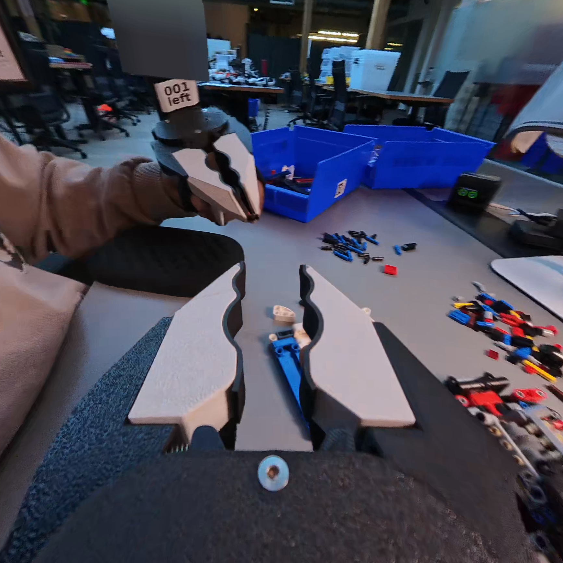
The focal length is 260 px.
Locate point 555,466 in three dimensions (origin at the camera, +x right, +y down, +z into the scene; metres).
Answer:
(0.143, 0.097, 0.137)

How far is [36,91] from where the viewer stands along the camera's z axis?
0.553m

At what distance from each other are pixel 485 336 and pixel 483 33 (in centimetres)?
624.0

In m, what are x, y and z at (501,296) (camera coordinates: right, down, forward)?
(0.274, 0.020, 0.334)

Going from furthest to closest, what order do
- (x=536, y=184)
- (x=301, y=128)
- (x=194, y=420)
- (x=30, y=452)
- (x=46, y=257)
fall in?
(x=536, y=184), (x=301, y=128), (x=46, y=257), (x=30, y=452), (x=194, y=420)

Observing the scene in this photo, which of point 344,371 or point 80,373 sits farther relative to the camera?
point 80,373

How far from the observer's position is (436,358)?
0.819ft

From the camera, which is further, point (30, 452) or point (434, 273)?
point (434, 273)

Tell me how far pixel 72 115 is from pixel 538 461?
5.949m

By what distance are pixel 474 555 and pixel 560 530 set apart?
0.158 m

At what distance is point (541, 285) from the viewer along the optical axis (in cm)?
35.2

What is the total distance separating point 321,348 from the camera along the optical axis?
0.082m

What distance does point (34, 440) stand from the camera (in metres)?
0.170

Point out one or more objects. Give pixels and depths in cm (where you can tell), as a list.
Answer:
- blue plate sub-assembly (289,360): 23.1 cm
- single red square plate (390,269): 35.8 cm
- blue bin (314,168)

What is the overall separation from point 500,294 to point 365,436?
14.78 inches

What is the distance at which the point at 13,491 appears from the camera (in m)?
0.148

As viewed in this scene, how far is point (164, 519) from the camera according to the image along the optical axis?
42 mm

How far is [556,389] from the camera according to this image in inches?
8.92
